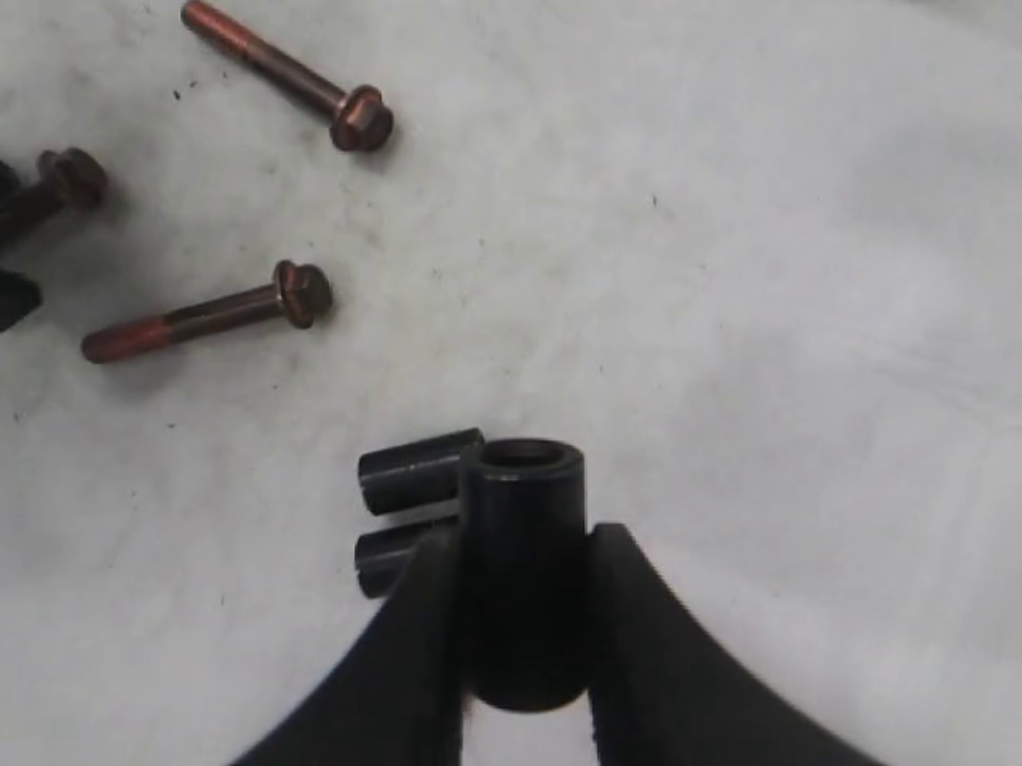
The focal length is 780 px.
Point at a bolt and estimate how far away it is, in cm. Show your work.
Pixel: (296, 296)
Edge pixels: (107, 327), (330, 288)
Span in pixels = √((330 − 107)² + (327 − 288)²) = 226 px
Real span ≈ 6.7 cm
Distance = focal length × real span ÷ span in pixels = 780 × 6.7 ÷ 226 = 23.1 cm
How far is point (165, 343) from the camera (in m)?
0.228
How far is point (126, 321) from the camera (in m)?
0.231
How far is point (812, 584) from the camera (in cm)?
21.2
